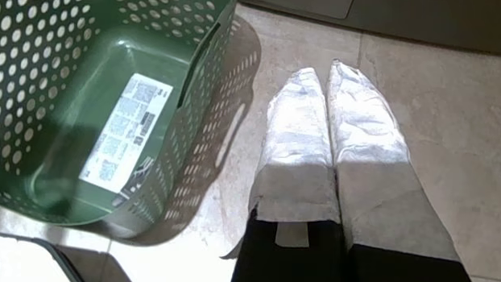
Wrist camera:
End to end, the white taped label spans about 0.191 m.
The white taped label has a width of 0.070 m.
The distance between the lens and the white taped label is 0.838 m.
